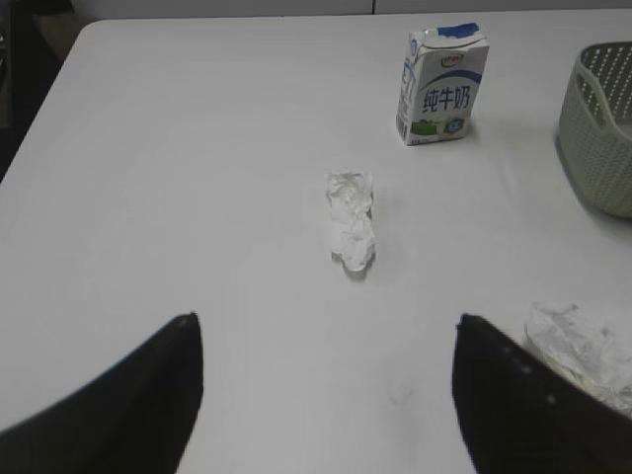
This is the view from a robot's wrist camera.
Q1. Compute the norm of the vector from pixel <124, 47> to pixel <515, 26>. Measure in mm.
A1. About 492 mm

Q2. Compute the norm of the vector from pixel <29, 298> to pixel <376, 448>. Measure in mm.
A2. About 282 mm

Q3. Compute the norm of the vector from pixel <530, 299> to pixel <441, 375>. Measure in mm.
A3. About 98 mm

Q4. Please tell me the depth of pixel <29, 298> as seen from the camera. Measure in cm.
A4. About 38.0 cm

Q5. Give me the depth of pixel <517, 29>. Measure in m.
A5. About 0.622 m

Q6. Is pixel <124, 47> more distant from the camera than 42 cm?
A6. Yes

